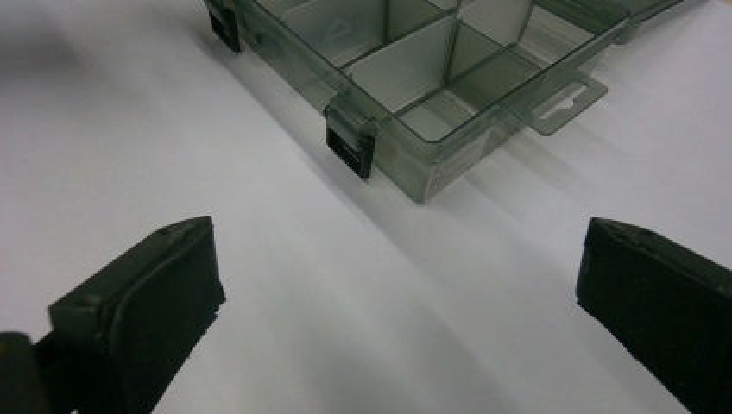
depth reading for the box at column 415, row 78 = 182 millimetres.
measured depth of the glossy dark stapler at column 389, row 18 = Not in the image.
